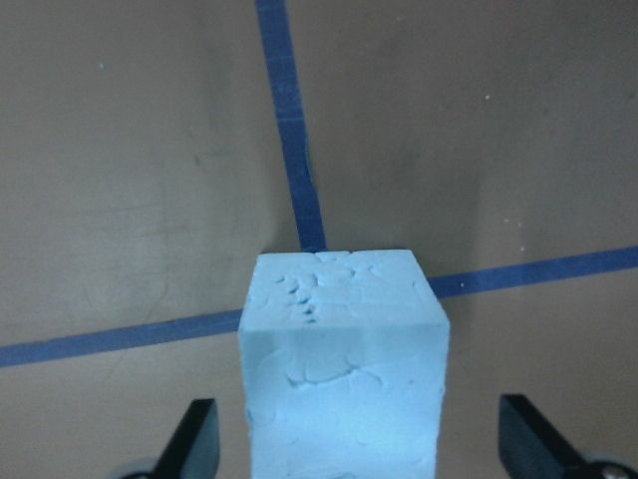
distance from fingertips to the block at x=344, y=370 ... 3.4 cm.
